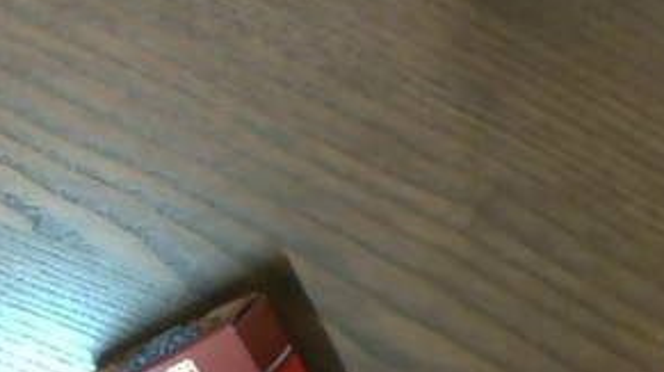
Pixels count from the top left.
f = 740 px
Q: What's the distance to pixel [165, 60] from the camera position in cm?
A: 27.4
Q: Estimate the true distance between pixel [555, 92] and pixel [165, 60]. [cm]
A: 14.8
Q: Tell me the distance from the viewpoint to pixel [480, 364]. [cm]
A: 29.4
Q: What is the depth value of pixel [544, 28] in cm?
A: 28.4
